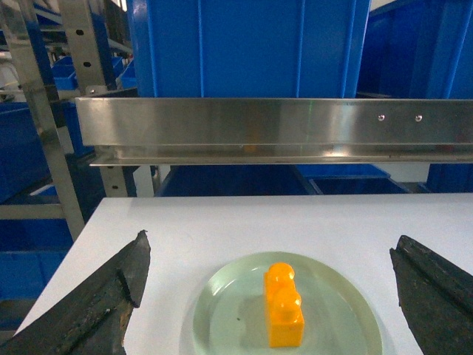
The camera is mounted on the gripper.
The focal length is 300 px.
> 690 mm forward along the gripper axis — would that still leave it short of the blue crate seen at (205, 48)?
no
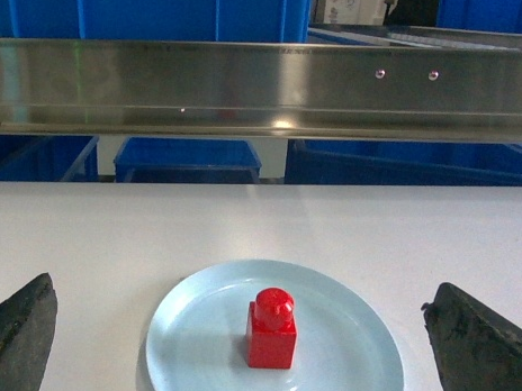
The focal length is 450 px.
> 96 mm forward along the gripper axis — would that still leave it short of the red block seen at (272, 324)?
yes
